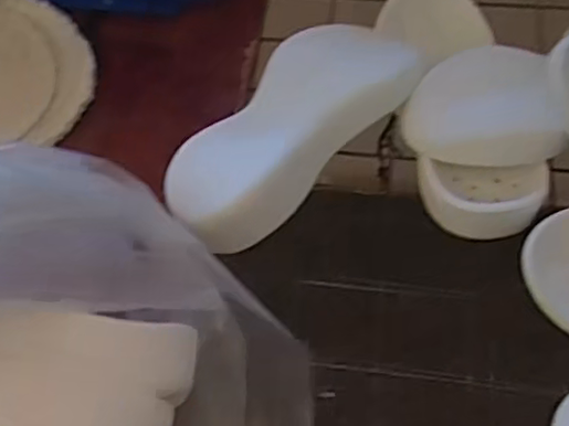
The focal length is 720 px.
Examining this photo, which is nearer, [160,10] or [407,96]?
[407,96]

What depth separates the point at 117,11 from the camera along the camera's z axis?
0.711 m

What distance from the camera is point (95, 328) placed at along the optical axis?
415mm

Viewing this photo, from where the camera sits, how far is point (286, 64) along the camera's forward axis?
0.608 m

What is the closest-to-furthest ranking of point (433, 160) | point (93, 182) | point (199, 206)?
point (93, 182) → point (199, 206) → point (433, 160)

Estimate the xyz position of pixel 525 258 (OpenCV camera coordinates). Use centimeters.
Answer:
(17.5, 3.3, 53.5)

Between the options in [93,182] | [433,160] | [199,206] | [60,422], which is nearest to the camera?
[60,422]

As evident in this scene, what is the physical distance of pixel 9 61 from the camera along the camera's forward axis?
64.2 centimetres

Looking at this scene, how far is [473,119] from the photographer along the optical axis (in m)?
0.578

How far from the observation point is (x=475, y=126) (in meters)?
0.578

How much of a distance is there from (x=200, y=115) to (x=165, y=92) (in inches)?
1.60

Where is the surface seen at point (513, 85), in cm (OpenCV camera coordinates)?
(17.5, -9.8, 56.1)

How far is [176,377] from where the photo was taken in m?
0.444

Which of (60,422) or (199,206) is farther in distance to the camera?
(199,206)

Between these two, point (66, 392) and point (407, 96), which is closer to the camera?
point (66, 392)

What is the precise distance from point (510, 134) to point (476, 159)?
33 millimetres

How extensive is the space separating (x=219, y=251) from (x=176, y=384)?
127 millimetres

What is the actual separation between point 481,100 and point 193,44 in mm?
272

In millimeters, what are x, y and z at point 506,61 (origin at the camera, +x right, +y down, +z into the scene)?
(170, -116, 561)

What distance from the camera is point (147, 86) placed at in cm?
63.9

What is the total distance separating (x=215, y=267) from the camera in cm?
47.3

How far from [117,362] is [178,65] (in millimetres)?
328

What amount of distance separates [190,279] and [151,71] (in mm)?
258
